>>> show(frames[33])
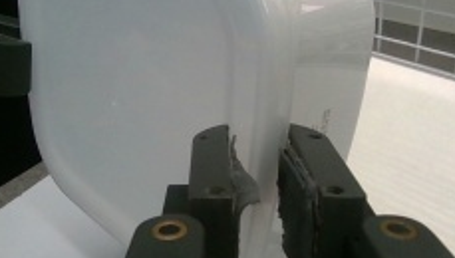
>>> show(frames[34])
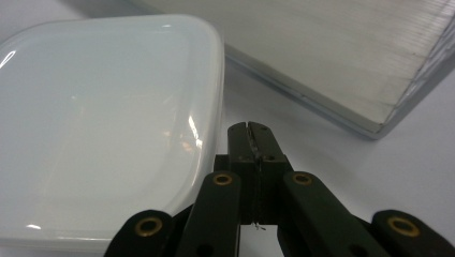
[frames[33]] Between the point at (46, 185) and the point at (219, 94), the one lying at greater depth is the point at (46, 185).
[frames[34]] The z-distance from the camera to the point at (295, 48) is 170 millimetres.
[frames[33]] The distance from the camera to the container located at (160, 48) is 141 millimetres.
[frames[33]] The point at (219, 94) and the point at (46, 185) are 486 millimetres apart.
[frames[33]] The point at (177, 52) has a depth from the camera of 134 millimetres.
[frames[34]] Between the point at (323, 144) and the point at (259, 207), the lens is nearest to the point at (259, 207).
